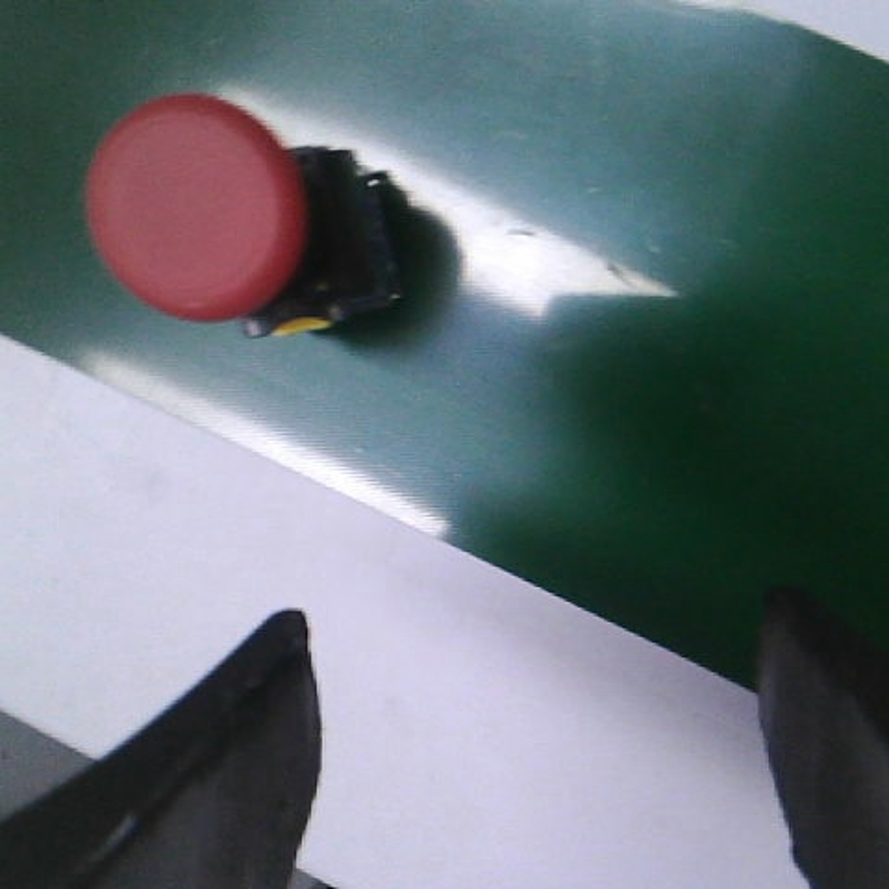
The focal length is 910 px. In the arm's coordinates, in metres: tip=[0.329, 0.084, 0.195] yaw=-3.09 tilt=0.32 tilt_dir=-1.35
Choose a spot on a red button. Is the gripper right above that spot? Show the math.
Red button: at (221, 212)
Going straight down, the gripper lands at: (571, 533)
Error right in the picture ≈ -0.059 m
Error up in the picture ≈ 0.068 m
Picture right, in the arm's axes = (cos(yaw), sin(yaw)) = (cos(-3.09), sin(-3.09)) = (-0.999, -0.052)
Picture up, in the arm's axes = (-sin(yaw), cos(yaw)) = (0.052, -0.999)
Move = error right · picture right + error up · picture up = -0.059 · (-0.999, -0.052) + 0.068 · (0.052, -0.999) = (0.062, -0.065) m
New position = tip + move = (0.329, 0.084) + (0.062, -0.065) = (0.391, 0.019) m
Length of the move = √(0.062² + (-0.065)²) = 0.090 m
Lined up (within 0.02 m)? 0.090 ≥ 0.02, so no
